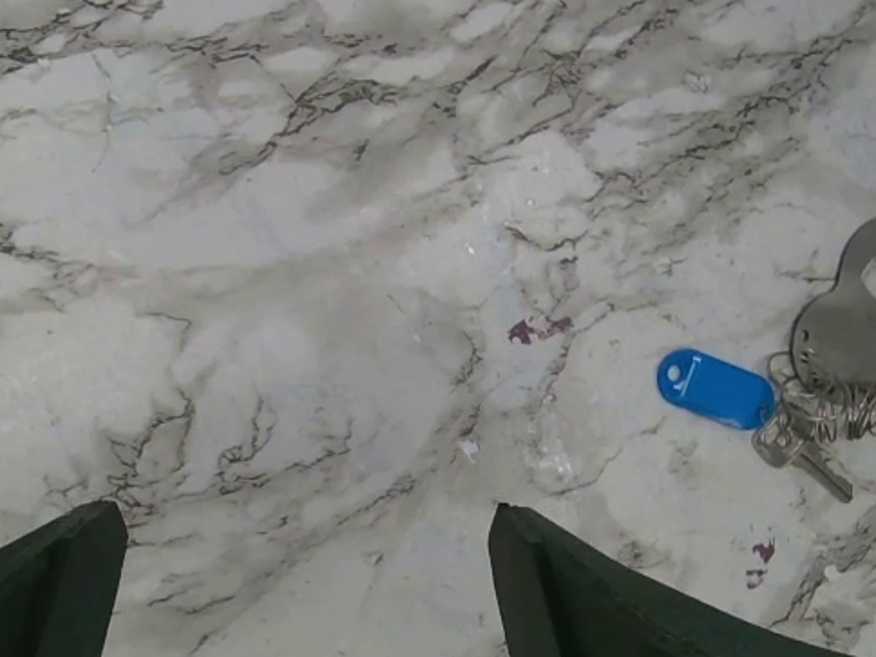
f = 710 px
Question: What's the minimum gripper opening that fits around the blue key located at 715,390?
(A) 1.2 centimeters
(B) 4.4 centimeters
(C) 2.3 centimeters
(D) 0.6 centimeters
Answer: C

